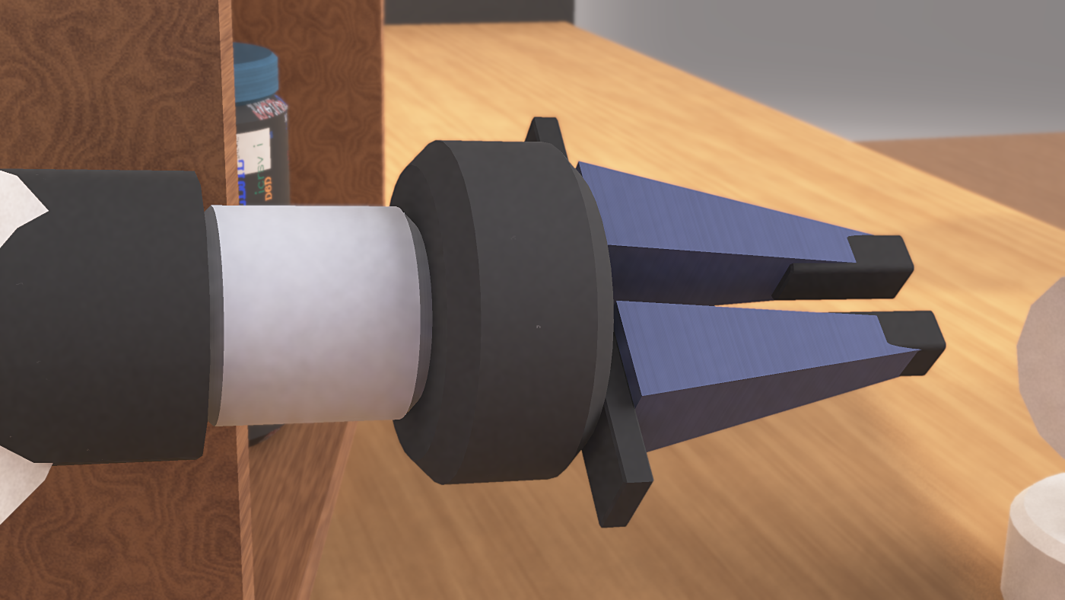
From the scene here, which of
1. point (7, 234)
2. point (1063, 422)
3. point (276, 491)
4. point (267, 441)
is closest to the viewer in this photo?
point (7, 234)

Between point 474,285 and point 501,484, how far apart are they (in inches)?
12.97

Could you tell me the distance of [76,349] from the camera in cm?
25.6

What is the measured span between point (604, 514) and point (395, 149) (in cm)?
90.5

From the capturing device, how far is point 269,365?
27.3 centimetres

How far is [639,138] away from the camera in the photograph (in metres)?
1.23

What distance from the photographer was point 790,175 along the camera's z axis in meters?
1.11

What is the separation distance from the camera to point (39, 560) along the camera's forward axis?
371 mm

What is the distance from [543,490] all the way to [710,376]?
0.30 meters

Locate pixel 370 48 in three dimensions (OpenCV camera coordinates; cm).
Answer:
(-7.7, -11.9, 72.3)

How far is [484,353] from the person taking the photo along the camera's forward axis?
27.0 cm

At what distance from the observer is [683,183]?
1.08 meters

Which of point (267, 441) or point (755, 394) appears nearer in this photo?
point (755, 394)

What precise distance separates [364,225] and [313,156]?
0.46 metres

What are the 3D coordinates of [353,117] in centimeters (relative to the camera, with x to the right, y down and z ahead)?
(-8.6, -8.7, 73.3)

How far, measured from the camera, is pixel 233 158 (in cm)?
35.1

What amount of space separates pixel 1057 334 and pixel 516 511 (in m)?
0.21

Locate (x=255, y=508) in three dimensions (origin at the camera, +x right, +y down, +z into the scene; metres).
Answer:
(-0.096, 0.072, 0.533)

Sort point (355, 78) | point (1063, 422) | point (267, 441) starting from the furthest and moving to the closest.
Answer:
point (355, 78)
point (267, 441)
point (1063, 422)

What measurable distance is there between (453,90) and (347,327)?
3.835ft

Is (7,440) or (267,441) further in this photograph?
(267,441)

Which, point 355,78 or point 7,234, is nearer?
point 7,234

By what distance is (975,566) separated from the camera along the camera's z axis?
53.4 centimetres
